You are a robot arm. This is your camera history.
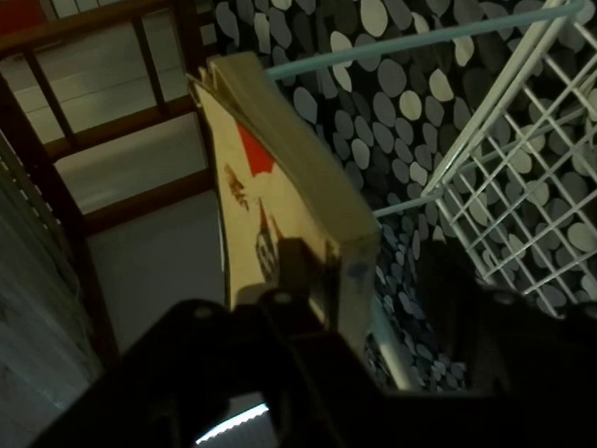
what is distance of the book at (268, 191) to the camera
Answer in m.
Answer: Roughly 0.18 meters
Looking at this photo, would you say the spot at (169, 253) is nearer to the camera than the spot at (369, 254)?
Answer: No
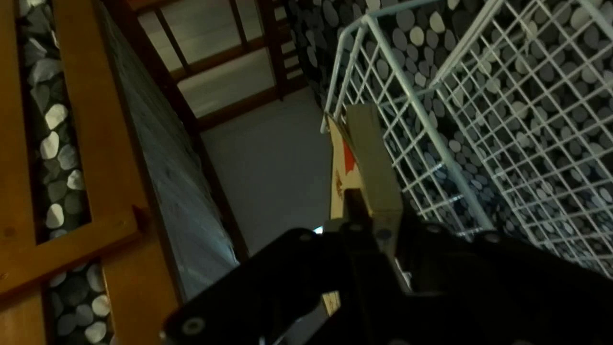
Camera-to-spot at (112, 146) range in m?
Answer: Roughly 0.62 meters
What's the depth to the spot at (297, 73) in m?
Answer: Roughly 1.94 meters
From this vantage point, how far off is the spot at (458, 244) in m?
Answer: Roughly 0.12 meters
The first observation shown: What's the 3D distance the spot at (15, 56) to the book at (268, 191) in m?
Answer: Roughly 1.47 meters
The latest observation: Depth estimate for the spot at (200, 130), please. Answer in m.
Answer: Roughly 1.95 meters
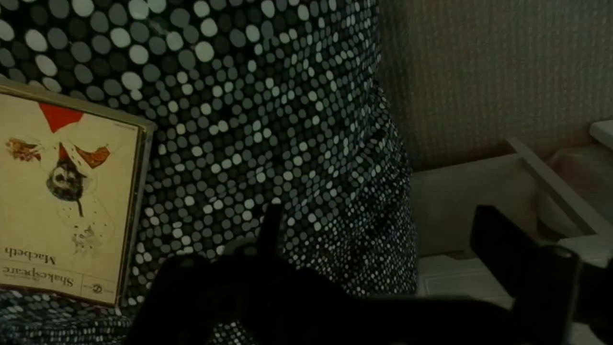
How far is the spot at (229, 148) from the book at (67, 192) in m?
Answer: Roughly 0.13 meters
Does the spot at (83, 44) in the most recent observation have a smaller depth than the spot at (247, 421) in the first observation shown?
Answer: Yes
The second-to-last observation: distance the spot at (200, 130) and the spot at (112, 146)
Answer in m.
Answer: Roughly 1.37 meters
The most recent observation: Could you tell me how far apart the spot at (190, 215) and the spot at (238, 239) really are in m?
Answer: Roughly 0.05 meters
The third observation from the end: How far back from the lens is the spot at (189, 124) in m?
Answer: Roughly 1.84 meters
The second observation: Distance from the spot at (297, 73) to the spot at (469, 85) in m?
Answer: Roughly 1.35 meters
